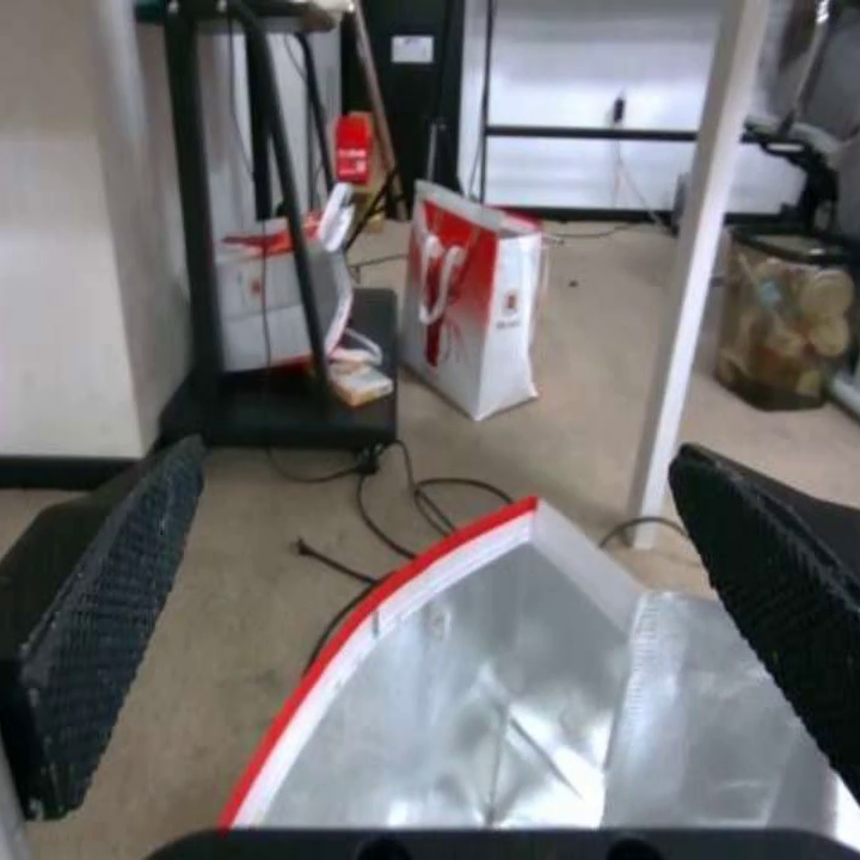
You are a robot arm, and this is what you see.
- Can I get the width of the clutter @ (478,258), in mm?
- 294 millimeters
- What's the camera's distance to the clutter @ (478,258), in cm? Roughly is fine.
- 111 centimeters
